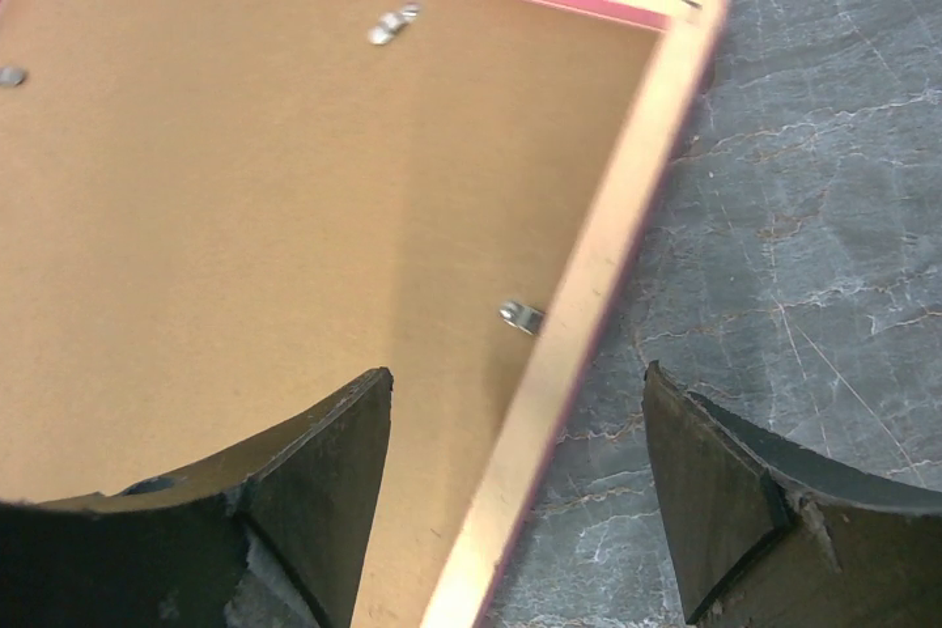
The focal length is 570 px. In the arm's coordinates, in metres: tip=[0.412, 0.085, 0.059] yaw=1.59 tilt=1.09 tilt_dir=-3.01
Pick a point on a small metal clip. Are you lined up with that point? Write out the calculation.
Small metal clip: at (522, 317)
Going straight down, the gripper lands at: (542, 388)
Error right in the picture ≈ -0.007 m
Error up in the picture ≈ 0.024 m
Picture right, in the arm's axes = (cos(yaw), sin(yaw)) = (cos(1.59), sin(1.59)) = (-0.019, 1.000)
Picture up, in the arm's axes = (-sin(yaw), cos(yaw)) = (-1.000, -0.019)
Move = error right · picture right + error up · picture up = -0.007 · (-0.019, 1.000) + 0.024 · (-1.000, -0.019) = (-0.024, -0.007) m
Goal = tip + move = (0.412, 0.085) + (-0.024, -0.007) = (0.388, 0.078) m
Length of the move = √((-0.024)² + (-0.007)²) = 0.025 m
Lined up (within 0.02 m)? 0.025 ≥ 0.02, so no
